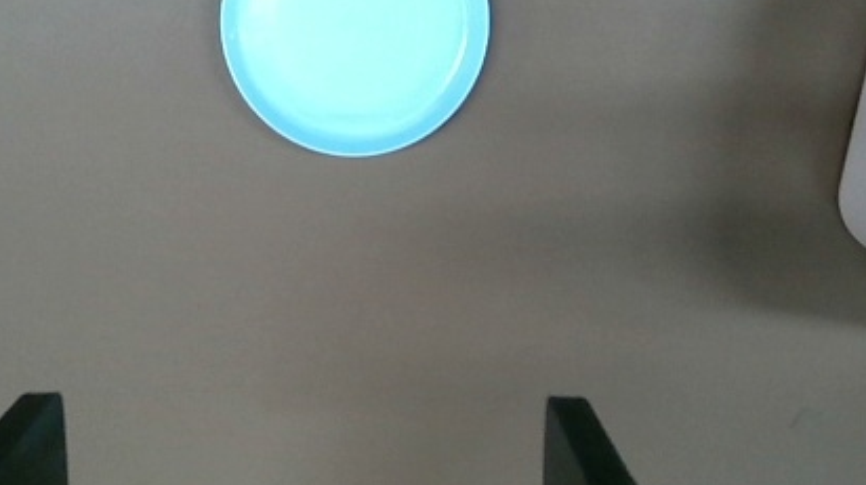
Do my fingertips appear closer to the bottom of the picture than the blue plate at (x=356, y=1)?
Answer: Yes.
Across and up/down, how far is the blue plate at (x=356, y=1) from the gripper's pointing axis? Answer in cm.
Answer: Go 1.0 centimeters right and 12.0 centimeters up.
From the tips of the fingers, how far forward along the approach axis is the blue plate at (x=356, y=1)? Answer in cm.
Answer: 42.1 centimeters or so.
